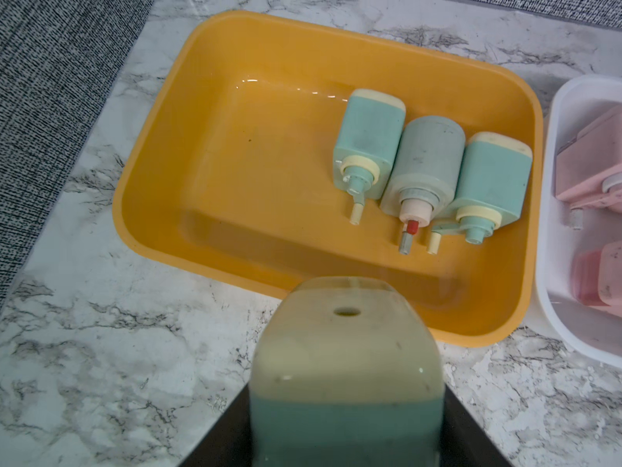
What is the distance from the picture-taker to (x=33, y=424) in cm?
27.3

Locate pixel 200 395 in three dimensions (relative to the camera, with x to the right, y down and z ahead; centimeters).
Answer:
(-10.3, 14.5, 26.0)

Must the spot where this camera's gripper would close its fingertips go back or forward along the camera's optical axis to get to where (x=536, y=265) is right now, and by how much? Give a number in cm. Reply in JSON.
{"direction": "forward", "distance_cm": 9.2}

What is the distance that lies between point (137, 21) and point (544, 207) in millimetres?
594

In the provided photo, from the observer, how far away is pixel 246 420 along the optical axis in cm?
7.4

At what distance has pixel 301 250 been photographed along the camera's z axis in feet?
0.916

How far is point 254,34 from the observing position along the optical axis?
29.3cm

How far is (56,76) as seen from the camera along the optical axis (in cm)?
36.8

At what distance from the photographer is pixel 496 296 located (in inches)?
8.12

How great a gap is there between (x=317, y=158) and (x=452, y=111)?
0.163 m

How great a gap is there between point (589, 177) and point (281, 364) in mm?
319

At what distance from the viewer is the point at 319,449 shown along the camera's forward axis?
6.2cm

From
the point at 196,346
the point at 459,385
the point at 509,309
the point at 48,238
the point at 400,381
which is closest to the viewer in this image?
the point at 400,381

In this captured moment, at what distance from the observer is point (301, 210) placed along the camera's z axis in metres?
0.290

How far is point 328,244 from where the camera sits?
27.8cm

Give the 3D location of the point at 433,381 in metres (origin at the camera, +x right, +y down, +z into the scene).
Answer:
(0.032, 0.036, 0.064)

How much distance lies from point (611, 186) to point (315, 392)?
0.314 meters

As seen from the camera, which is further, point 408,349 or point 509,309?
point 509,309

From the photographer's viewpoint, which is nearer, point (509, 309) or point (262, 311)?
point (509, 309)

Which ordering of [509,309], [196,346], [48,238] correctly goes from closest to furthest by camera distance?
[509,309]
[196,346]
[48,238]

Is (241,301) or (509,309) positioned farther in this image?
(241,301)

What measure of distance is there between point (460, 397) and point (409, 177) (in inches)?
7.88

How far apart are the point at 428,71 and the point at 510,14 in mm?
207

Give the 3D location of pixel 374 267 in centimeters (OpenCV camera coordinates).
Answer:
(6.9, 3.3, 26.6)

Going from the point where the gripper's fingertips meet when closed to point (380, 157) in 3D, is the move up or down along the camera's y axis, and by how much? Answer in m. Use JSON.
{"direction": "up", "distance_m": 0.110}

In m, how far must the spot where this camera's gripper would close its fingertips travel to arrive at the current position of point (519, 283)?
0.179

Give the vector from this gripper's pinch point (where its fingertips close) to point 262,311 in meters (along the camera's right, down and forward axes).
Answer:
(-0.059, 0.023, 0.178)
